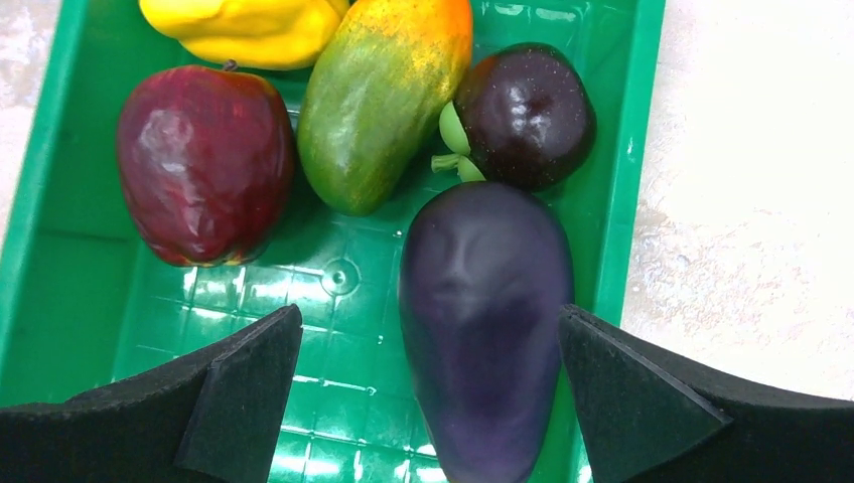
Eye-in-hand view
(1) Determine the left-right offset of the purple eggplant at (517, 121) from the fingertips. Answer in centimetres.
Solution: Right by 3.5 cm
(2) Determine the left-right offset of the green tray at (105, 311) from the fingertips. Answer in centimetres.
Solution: Left by 16.1 cm
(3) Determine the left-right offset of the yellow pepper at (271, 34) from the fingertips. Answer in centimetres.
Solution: Left by 7.1 cm
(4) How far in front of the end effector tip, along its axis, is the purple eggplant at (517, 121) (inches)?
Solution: 3.0 in
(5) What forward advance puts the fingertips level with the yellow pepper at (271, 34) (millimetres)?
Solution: 120 mm
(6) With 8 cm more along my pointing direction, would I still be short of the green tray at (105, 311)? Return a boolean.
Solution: False
